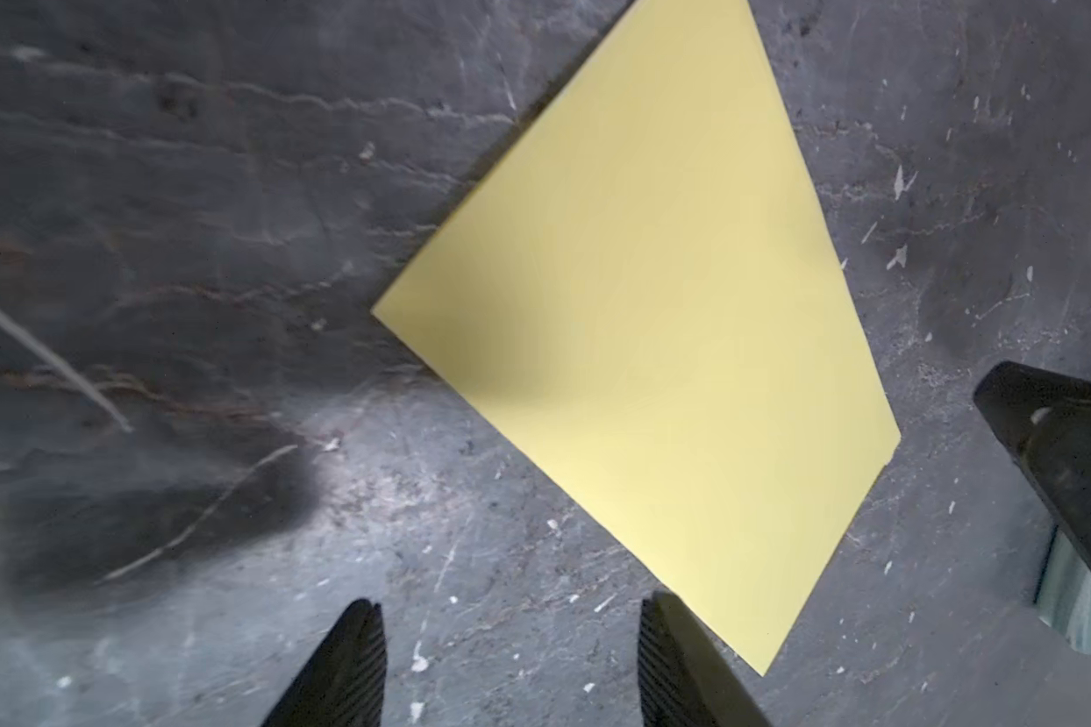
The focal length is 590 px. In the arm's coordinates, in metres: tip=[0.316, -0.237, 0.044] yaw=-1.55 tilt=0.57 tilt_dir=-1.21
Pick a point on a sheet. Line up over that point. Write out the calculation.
Sheet: pixel (658, 312)
Where the gripper would land: (425, 528)
Error right in the picture ≈ 0.060 m
Error up in the picture ≈ 0.035 m
Picture right, in the arm's axes = (cos(yaw), sin(yaw)) = (cos(-1.55), sin(-1.55)) = (0.021, -1.000)
Picture up, in the arm's axes = (-sin(yaw), cos(yaw)) = (1.000, 0.021)
Move = error right × picture right + error up × picture up = 0.060 × (0.021, -1.000) + 0.035 × (1.000, 0.021) = (0.036, -0.059) m
Goal = tip + move = (0.316, -0.237) + (0.036, -0.059) = (0.352, -0.296) m
Distance to move = √(0.036² + (-0.059)²) = 0.069 m
Lined up before the move (within 0.02 m)? 0.069 ≥ 0.02, so no
